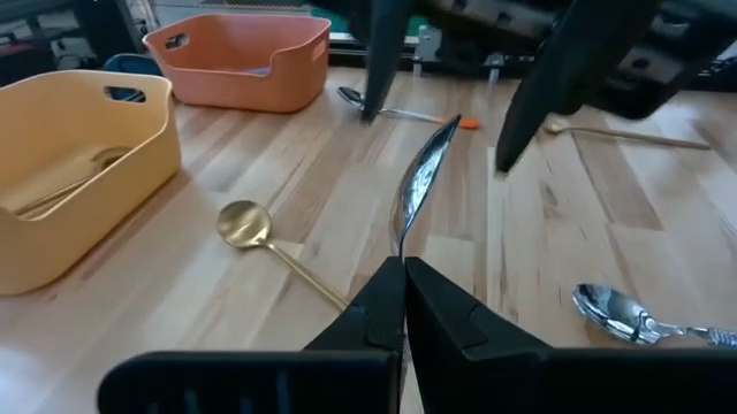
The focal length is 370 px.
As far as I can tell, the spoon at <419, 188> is 11.9 cm from the camera.
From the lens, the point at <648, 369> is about 3.5 cm away.
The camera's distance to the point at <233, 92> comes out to 43.6 cm.
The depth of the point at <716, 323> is 22.1 cm.
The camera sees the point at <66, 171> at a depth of 34.8 cm.
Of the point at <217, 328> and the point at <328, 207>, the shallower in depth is the point at <217, 328>.
